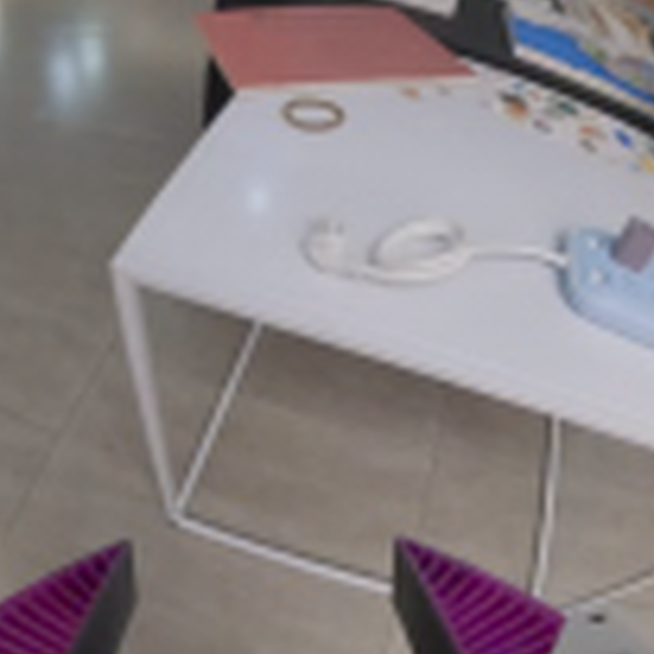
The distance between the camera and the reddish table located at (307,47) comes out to 0.722 m.
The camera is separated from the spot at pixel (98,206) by 1.589 m.
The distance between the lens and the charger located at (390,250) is 0.486 m.
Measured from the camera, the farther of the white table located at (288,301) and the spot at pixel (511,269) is the spot at pixel (511,269).
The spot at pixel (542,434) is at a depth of 1.383 m.
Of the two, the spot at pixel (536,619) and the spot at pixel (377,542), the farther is the spot at pixel (377,542).
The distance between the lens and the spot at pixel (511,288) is 0.506 m.
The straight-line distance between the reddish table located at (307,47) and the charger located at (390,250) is 0.414 m.
